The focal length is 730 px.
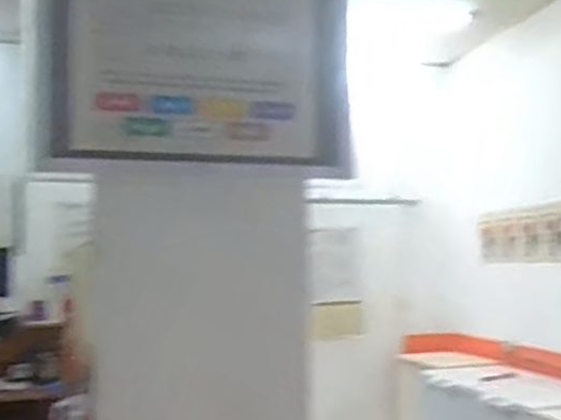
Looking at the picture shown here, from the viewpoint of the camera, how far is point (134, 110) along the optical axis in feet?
2.245

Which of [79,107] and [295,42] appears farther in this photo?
[295,42]

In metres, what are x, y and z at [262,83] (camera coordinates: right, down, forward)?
(-0.018, -0.126, 0.734)

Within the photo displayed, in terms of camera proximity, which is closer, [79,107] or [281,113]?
[79,107]

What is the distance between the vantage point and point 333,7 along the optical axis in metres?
0.739

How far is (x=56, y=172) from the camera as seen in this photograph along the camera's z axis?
0.650 meters

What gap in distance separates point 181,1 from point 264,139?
150 mm

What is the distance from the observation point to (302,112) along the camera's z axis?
0.725 m

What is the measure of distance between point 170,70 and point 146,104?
41mm

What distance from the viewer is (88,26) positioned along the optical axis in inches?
26.32

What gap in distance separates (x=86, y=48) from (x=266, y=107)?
176 millimetres

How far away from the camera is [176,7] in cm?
69.9

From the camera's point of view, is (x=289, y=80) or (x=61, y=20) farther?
(x=289, y=80)

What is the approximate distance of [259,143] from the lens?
722 mm

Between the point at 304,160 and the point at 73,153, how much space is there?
216 millimetres

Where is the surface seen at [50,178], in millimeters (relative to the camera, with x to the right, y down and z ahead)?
(-199, -27, 647)

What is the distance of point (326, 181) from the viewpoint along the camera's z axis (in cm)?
71.6

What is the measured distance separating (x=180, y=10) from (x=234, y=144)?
5.30 inches

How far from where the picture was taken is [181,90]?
2.324 feet

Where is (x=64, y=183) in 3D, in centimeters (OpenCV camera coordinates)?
(-19.1, -2.3, 66.1)
